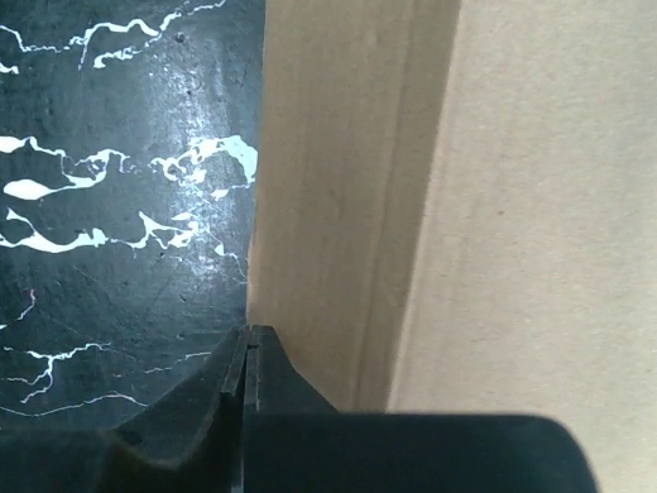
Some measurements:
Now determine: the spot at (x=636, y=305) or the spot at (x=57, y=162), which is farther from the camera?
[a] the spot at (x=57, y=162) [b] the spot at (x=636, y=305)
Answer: a
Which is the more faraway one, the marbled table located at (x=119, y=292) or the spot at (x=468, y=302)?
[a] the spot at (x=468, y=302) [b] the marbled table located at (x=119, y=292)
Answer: b
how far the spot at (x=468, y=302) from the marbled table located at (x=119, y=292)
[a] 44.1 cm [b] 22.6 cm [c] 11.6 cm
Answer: c
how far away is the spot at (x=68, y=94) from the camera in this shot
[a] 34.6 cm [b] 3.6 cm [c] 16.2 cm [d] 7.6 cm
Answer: c
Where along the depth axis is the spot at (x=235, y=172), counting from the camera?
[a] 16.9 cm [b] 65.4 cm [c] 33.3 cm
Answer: a
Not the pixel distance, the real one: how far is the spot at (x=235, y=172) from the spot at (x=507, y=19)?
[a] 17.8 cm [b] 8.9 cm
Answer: b
